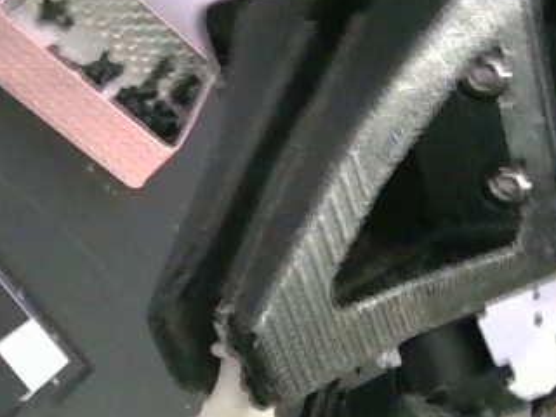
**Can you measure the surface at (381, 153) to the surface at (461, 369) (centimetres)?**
40.8 cm

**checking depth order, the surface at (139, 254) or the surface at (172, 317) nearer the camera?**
the surface at (172, 317)

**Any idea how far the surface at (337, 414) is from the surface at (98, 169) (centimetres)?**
27.0 cm

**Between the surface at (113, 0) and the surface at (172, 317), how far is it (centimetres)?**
58.2 cm

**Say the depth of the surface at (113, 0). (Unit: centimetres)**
61.9 cm

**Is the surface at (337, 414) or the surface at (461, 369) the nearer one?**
the surface at (461, 369)

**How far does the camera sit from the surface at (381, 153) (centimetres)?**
9.8 cm

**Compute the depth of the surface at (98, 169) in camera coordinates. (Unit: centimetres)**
52.5 cm

